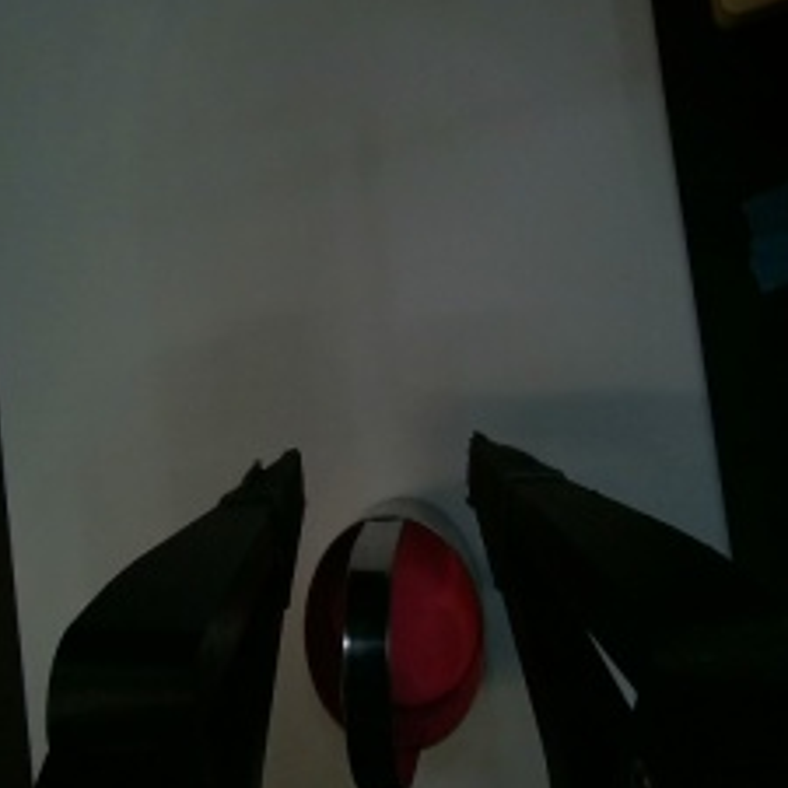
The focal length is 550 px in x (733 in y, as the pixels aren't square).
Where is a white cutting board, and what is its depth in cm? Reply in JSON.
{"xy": [362, 218], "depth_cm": 20.8}
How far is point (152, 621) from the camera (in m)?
0.08
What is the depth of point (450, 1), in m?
0.20
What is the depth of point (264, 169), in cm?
21.6
